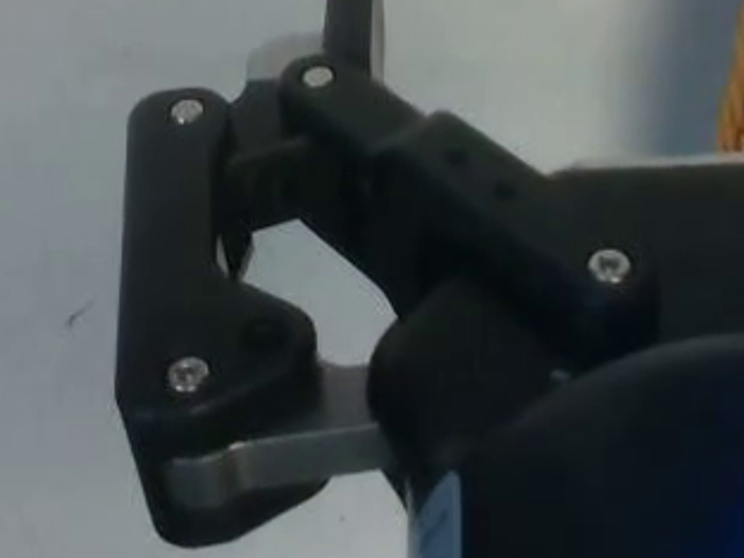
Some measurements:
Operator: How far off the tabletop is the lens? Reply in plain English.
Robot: The camera is 41.4 centimeters above the tabletop.
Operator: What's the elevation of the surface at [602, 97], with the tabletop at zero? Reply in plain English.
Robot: The surface at [602, 97] is 0.0 centimeters above the tabletop.
